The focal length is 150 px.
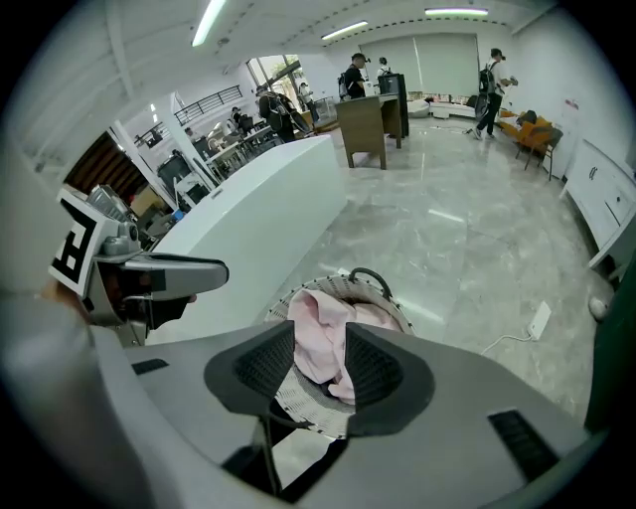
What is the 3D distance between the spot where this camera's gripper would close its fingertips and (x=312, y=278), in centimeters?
79.5

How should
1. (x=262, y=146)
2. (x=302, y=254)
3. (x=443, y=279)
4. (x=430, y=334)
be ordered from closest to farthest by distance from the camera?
(x=430, y=334) → (x=443, y=279) → (x=302, y=254) → (x=262, y=146)

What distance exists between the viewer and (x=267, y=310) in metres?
0.85

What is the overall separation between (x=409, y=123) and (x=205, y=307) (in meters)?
4.53

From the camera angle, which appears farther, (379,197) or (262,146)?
(262,146)

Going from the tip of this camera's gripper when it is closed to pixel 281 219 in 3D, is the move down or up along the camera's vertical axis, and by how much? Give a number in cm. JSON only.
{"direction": "up", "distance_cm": 21.0}

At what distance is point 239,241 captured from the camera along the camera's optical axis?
2.076ft

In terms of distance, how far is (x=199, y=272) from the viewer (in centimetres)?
12.7

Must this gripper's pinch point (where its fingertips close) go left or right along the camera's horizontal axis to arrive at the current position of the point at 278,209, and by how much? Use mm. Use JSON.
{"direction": "left", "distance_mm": 201}

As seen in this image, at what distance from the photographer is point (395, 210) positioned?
3.386 ft

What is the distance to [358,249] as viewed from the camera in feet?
3.03

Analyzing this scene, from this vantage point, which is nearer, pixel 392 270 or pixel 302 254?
pixel 392 270

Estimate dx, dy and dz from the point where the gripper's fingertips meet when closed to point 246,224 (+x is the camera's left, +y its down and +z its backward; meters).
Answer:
(0.319, -0.163, -0.532)

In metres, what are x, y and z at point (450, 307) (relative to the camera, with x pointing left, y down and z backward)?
(-0.618, 0.279, -0.551)

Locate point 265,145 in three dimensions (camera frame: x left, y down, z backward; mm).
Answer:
(1286, -2479, -3115)

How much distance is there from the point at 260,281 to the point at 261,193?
464mm

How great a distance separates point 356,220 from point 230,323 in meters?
1.05

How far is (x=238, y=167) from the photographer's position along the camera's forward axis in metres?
3.18

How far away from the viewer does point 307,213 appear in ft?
3.02

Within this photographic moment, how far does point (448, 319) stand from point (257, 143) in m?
4.32

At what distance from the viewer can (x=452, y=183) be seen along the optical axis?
3.370 ft

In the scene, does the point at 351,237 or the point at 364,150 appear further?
the point at 364,150

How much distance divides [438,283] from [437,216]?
518mm

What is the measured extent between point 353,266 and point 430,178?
1.18 meters

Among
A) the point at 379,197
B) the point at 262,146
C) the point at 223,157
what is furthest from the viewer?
the point at 262,146

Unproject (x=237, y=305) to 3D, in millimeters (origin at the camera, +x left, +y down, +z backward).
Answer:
(429, 299, -703)

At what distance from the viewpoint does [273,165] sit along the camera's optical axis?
0.79 meters
